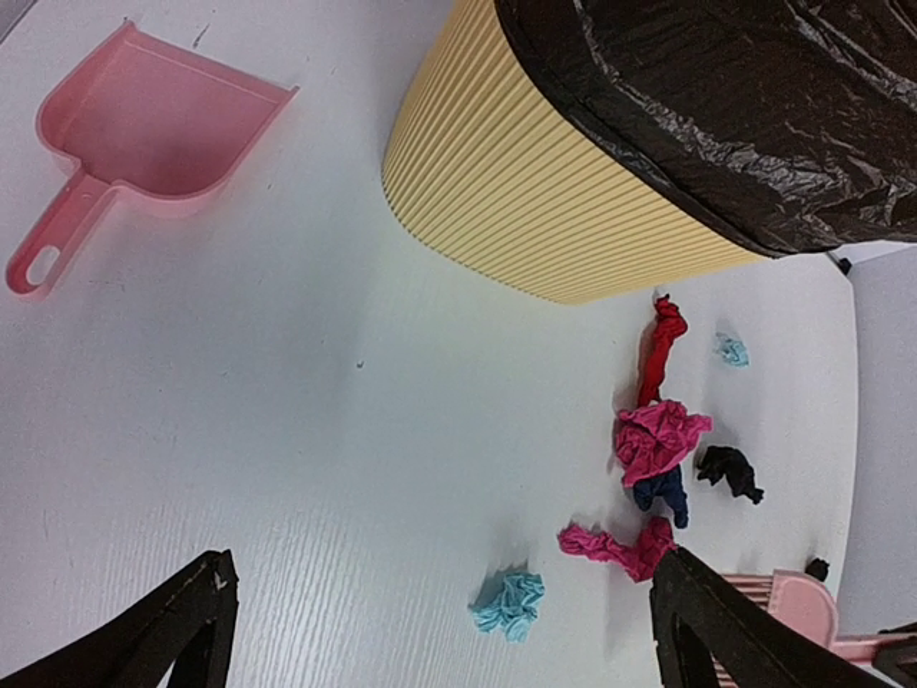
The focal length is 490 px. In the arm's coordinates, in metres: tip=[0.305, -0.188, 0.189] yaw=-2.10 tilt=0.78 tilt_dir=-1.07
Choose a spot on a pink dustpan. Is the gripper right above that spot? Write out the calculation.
Pink dustpan: at (158, 136)
Going straight down, the gripper lands at: (294, 489)
Error right in the image ~ -0.105 m
Error up in the image ~ 0.205 m
Image right, in the arm's axes = (cos(yaw), sin(yaw)) = (cos(-2.10), sin(-2.10)) = (-0.505, -0.863)
Image up, in the arm's axes = (-sin(yaw), cos(yaw)) = (0.863, -0.505)
Move = error right * image right + error up * image up = -0.105 * (-0.505, -0.863) + 0.205 * (0.863, -0.505) = (0.230, -0.013) m
New position = tip + move = (0.305, -0.188) + (0.230, -0.013) = (0.535, -0.201) m
Distance to move = sqrt(0.230**2 + (-0.013)**2) = 0.230 m
Lined up (within 0.02 m)? 0.230 >= 0.02, so no
